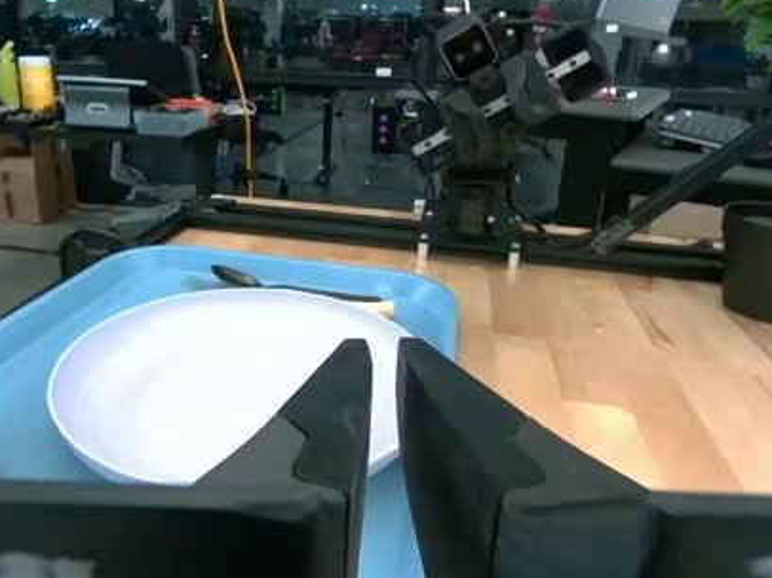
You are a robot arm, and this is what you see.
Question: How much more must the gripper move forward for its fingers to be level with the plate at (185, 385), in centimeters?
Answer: 29.2

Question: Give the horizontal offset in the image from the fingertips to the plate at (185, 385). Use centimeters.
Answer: left 11.1

